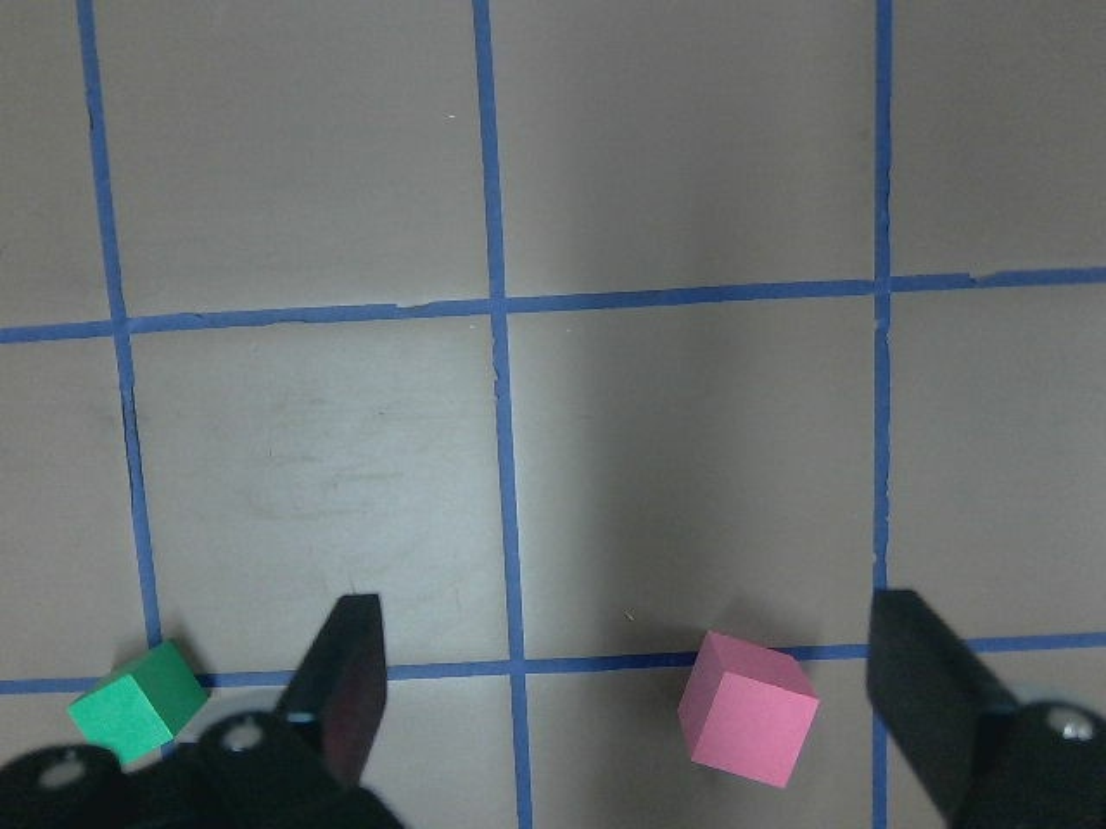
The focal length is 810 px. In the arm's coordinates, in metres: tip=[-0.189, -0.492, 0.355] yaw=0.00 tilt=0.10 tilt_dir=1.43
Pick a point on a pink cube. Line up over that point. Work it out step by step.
Pink cube: pixel (750, 703)
Going straight down, the gripper lands at: (590, 414)
Error right in the image ~ 0.090 m
Error up in the image ~ -0.165 m
Image right, in the arm's axes = (cos(yaw), sin(yaw)) = (cos(0.00), sin(0.00)) = (1.000, 0.000)
Image up, in the arm's axes = (-sin(yaw), cos(yaw)) = (0.000, 1.000)
Move = error right * image right + error up * image up = 0.090 * (1.000, 0.000) + (-0.165) * (0.000, 1.000) = (0.090, -0.165) m
New position = tip + move = (-0.189, -0.492) + (0.090, -0.165) = (-0.099, -0.657) m
Distance to move = sqrt(0.090**2 + (-0.165)**2) = 0.188 m
Lined up before moving (within 0.02 m)? 0.188 >= 0.02, so no
